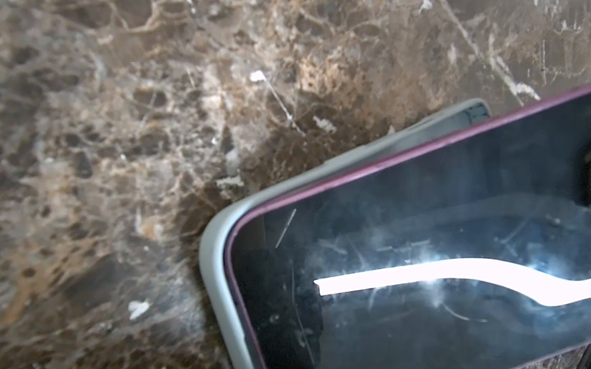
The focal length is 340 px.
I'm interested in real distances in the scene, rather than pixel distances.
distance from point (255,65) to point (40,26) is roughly 54 mm
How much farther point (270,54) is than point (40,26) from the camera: 36 mm.
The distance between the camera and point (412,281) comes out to 98 mm.
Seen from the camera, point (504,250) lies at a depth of 102 mm.
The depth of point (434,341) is 102 mm.
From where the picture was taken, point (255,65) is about 105 mm away.
